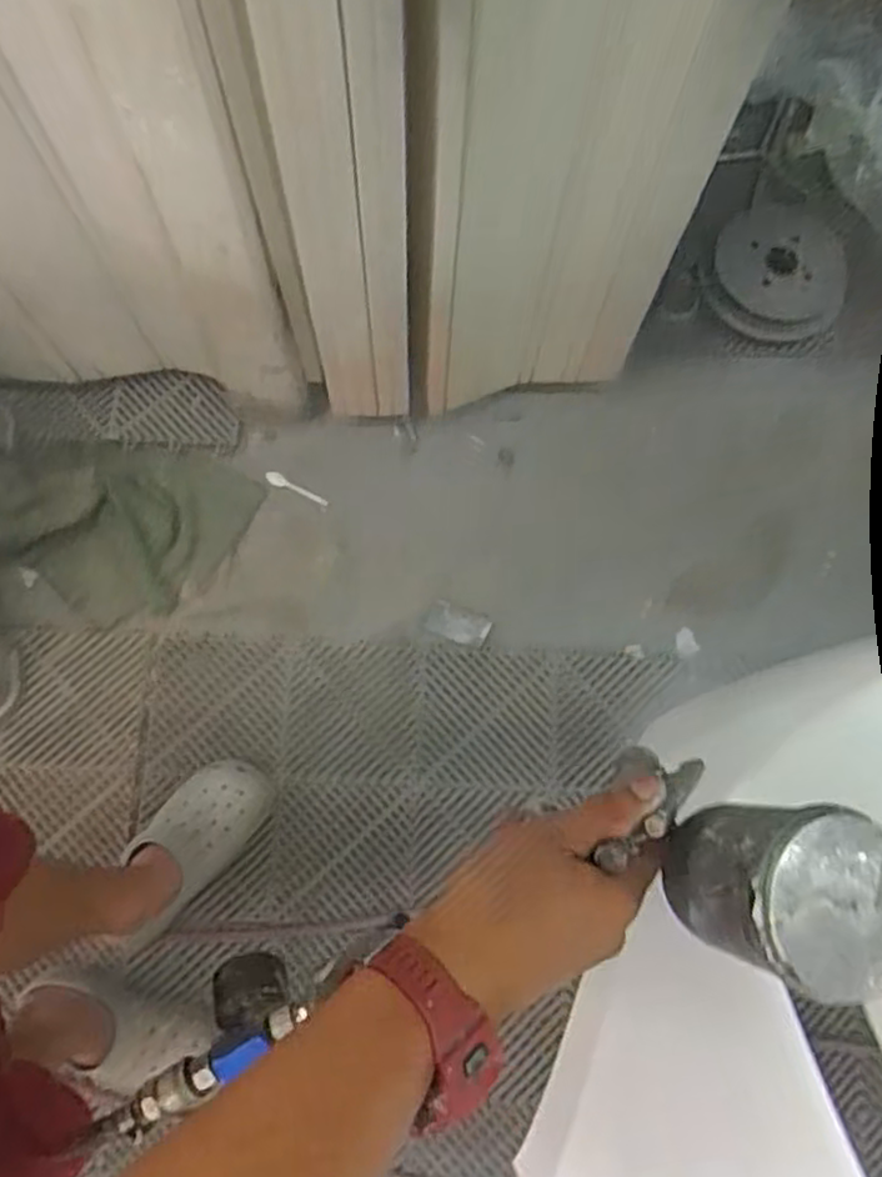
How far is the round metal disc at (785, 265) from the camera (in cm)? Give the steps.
Opposite edges: (776, 202), (776, 344)
True size ≈ 24.0 cm
Apparent size = 344 - 202 = 142 px
Focal length ≈ 840 px
Depth = focal length × true size / apparent size = 840 × 24.0 / 142 = 142.0 cm
